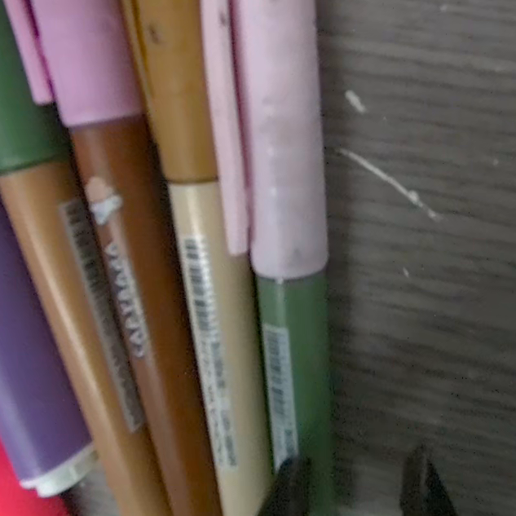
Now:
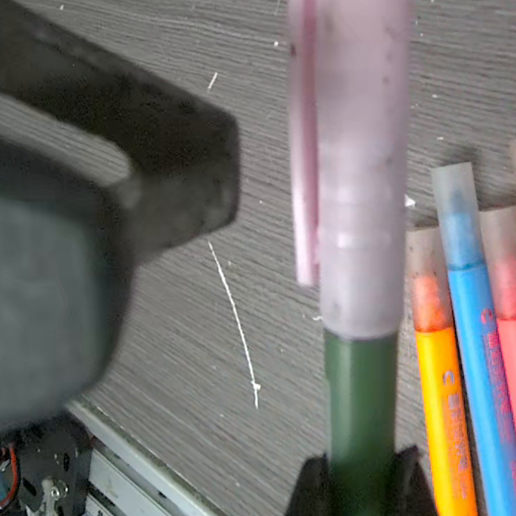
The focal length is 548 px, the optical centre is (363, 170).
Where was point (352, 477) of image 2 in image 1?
moved
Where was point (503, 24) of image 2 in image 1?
out of view
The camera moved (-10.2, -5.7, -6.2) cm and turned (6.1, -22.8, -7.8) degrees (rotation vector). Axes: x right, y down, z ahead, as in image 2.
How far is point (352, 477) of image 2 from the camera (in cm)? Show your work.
Same point in image 1: it moved, so can't triangulate
Depth by eye ≈ 8.2 cm
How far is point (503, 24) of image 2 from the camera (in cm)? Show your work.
Same point in image 1: out of view, so can't triangulate
Depth by eye ≈ 19.4 cm
